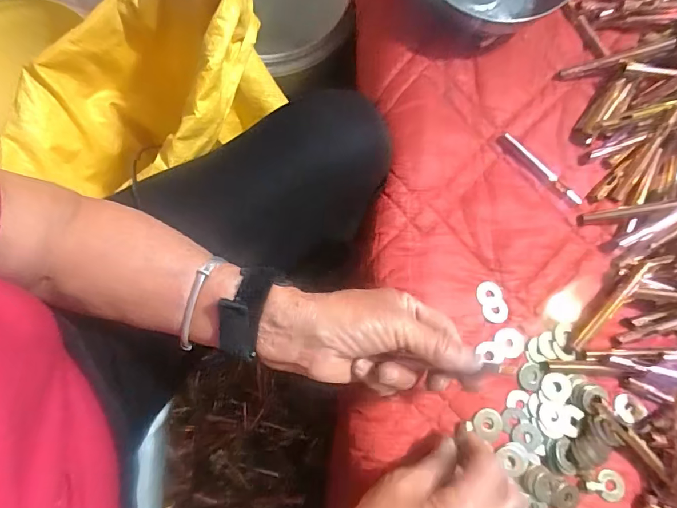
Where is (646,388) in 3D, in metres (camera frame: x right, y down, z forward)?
(0.245, 0.107, 0.375)

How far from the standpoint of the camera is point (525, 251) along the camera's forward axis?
395 mm

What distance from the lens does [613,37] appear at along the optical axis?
18.03 inches

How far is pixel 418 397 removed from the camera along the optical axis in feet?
1.17

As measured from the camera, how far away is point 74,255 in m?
0.29

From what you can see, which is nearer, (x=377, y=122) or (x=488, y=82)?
(x=377, y=122)

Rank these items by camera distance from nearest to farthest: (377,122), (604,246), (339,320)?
(339,320)
(377,122)
(604,246)

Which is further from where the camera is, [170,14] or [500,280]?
[170,14]

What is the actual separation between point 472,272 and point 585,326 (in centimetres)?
10.1

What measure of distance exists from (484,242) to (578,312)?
0.10 metres

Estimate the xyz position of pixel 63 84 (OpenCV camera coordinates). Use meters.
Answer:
(-0.341, -0.210, 0.531)

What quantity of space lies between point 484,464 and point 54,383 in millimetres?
283

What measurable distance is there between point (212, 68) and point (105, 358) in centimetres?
27.1

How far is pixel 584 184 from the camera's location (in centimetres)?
41.9

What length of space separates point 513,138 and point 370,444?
0.29 m

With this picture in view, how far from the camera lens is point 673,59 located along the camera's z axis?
0.43 meters

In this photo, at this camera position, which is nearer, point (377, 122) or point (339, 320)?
point (339, 320)

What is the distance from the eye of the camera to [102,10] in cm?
49.1

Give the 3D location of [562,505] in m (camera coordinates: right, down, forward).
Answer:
(0.167, 0.189, 0.349)

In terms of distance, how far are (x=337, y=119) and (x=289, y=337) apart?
180 millimetres

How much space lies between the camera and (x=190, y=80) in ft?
1.85

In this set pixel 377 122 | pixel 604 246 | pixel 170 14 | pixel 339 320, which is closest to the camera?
pixel 339 320

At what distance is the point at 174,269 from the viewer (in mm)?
300
